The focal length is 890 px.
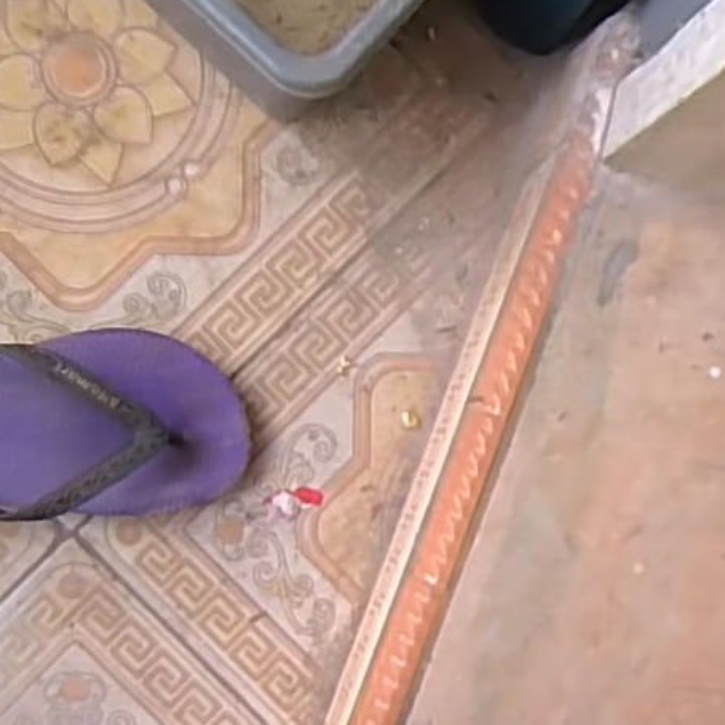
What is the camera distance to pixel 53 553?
517 millimetres

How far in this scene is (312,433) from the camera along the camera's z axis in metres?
0.55

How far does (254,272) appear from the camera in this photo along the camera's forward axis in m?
0.56

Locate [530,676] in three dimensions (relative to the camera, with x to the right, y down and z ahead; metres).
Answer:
(0.092, 0.173, 0.487)

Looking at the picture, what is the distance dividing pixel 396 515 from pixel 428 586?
0.244 feet

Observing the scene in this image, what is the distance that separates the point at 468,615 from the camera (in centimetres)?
48.2

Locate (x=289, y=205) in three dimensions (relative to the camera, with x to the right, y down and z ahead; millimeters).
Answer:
(-47, -95, 567)

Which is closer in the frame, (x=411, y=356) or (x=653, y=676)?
(x=653, y=676)

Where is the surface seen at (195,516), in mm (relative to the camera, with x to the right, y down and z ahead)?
(-102, 95, 533)

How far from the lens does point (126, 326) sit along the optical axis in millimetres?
533

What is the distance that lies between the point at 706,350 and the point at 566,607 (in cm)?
16.3

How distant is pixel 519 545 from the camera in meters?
0.49

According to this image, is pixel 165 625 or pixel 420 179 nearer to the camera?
pixel 165 625

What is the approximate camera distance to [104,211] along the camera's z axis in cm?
54.1

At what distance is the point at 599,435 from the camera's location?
509 millimetres

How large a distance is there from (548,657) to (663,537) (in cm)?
9.3

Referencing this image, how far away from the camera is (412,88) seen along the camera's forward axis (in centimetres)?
58.9

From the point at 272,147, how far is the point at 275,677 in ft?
1.07

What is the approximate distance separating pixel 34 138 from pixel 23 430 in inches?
6.98

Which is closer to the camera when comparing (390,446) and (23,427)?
(23,427)

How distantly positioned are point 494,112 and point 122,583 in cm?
37.7
